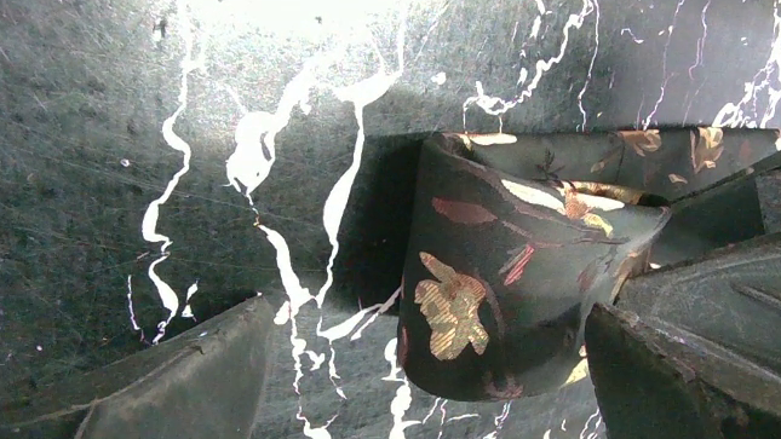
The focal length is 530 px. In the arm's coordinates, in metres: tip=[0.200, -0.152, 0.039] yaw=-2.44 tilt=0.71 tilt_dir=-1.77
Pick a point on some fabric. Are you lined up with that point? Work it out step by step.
Fabric: at (543, 207)
Spot straight below the gripper: (427, 310)
Gap right in the picture ≈ 0.021 m
Gap up in the picture ≈ 0.033 m
Picture right, in the arm's axes = (cos(yaw), sin(yaw)) = (cos(-2.44), sin(-2.44)) = (-0.764, -0.645)
Picture up, in the arm's axes = (-sin(yaw), cos(yaw)) = (0.645, -0.764)
Move = gap right · picture right + gap up · picture up = 0.021 · (-0.764, -0.645) + 0.033 · (0.645, -0.764) = (0.005, -0.039) m
Target = tip + move = (0.200, -0.152) + (0.005, -0.039) = (0.205, -0.191) m
Distance to move = √(0.005² + (-0.039)²) = 0.039 m
Lined up (within 0.02 m)? 0.039 ≥ 0.02, so no
